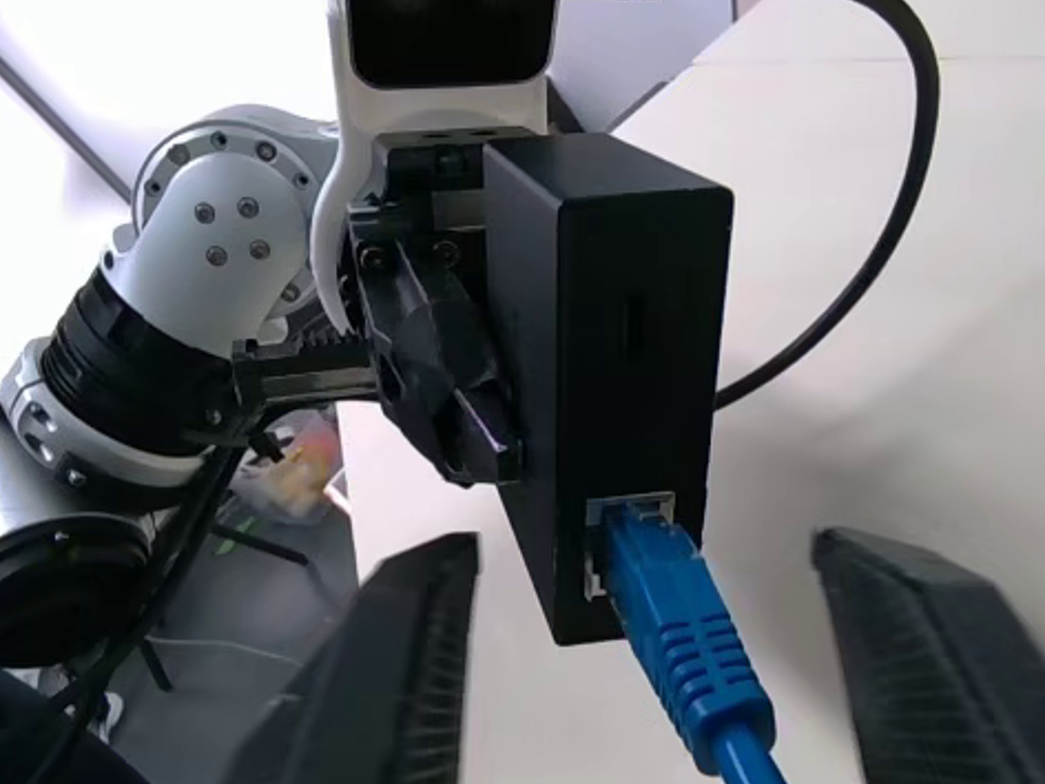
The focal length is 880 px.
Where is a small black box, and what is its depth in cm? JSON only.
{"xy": [605, 238], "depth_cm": 10.6}
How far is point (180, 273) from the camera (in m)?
0.240
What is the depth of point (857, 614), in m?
0.093
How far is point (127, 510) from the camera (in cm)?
27.7
